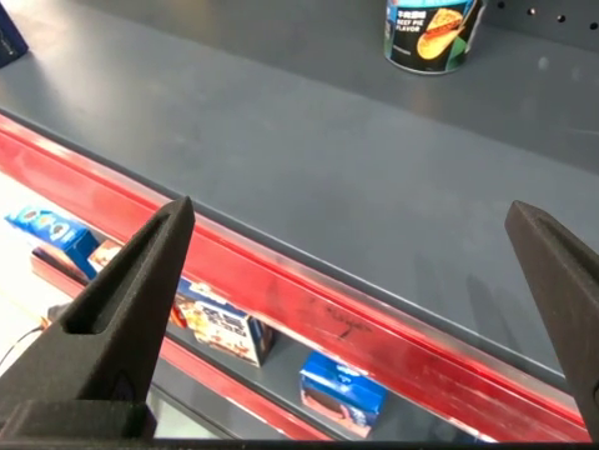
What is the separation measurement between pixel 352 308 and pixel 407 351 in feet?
0.115

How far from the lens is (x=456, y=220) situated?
0.233 m

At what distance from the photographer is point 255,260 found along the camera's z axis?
23.0cm

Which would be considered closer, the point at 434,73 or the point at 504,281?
the point at 504,281

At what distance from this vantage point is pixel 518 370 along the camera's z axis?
0.604 ft

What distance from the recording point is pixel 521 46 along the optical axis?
34.4cm

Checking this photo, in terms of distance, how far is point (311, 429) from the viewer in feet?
1.714

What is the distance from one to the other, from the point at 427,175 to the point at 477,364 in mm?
117

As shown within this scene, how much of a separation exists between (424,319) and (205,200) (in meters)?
0.139

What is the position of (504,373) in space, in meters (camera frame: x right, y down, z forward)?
(0.095, 0.068, 0.183)

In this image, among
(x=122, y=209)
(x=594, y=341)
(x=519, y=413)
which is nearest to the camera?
(x=594, y=341)

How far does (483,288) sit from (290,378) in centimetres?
39.2

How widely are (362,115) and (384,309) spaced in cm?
14.6

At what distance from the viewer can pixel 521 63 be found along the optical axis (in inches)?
12.91

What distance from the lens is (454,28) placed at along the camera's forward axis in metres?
0.306

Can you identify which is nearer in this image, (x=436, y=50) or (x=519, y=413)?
(x=519, y=413)

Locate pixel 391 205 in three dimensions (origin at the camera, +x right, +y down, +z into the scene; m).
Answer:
(0.055, -0.012, 0.241)

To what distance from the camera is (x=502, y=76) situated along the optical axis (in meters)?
0.315

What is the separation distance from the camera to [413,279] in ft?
0.699

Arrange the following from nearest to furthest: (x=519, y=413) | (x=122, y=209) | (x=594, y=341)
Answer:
(x=594, y=341), (x=519, y=413), (x=122, y=209)

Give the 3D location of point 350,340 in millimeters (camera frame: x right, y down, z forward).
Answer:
(27, 62, 219)

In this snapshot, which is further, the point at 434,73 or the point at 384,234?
the point at 434,73

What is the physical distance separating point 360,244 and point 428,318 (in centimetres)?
5.4
